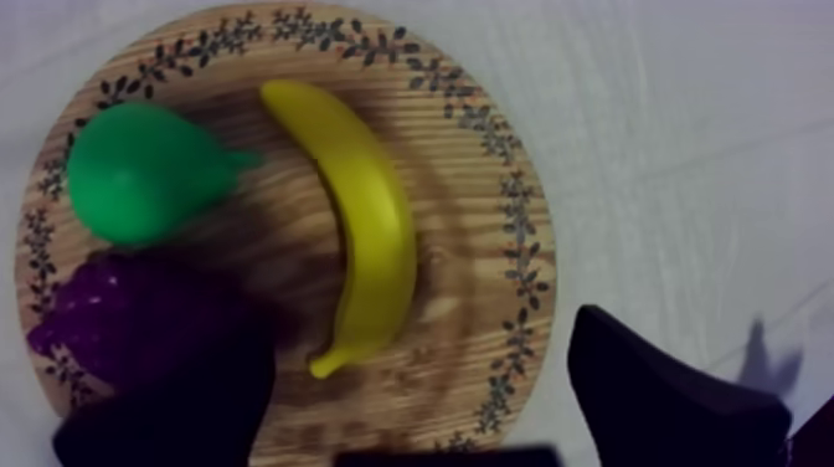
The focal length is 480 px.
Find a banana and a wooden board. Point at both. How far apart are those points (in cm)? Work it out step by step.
Banana: at (328, 131), depth ~ 22.8 cm
Wooden board: at (436, 396), depth ~ 28.3 cm
Gap in the image plane ~ 15.9 cm
Depth gap = 28.3 - 22.8 = 5.5 cm
Total distance = sqrt(gap in the image plane**2 + depth gap**2) = sqrt(15.9**2 + 5.5**2) = 16.8 cm
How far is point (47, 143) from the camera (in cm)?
20.8
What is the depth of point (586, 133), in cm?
29.6
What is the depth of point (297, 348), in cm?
26.5
